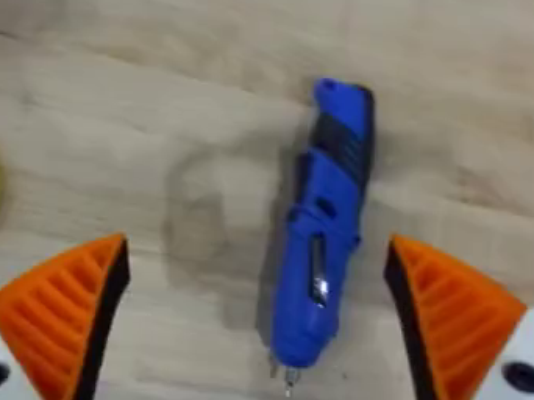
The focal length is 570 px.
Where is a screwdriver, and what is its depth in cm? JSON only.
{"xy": [325, 222], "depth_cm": 38.8}
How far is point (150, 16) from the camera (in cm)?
41.3
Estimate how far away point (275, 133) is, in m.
0.424
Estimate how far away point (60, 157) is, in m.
0.414
